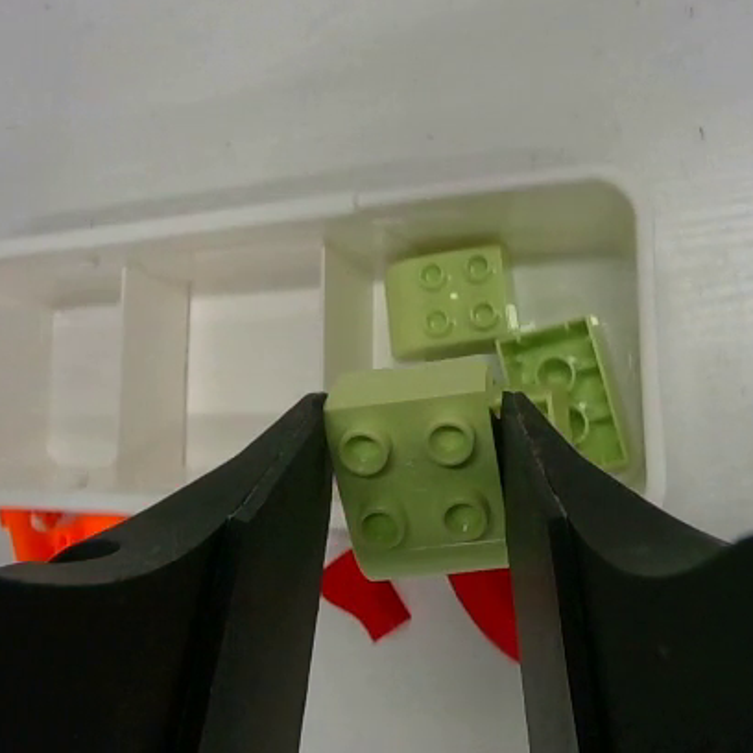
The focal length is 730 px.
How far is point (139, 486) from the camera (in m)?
0.27
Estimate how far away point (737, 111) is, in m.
0.24
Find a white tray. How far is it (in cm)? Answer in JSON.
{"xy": [98, 364], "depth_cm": 32.6}
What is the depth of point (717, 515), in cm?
23.1
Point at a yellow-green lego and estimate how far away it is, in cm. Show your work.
Position in the image: (410, 434)
Opposite edges: (406, 368), (430, 573)
Apparent span = √((430 - 406)² + (573 - 368)²) = 206 px
Real span ≈ 4.1 cm
Depth = focal length · real span / apparent span = 730 · 4.1 / 206 = 14.5 cm
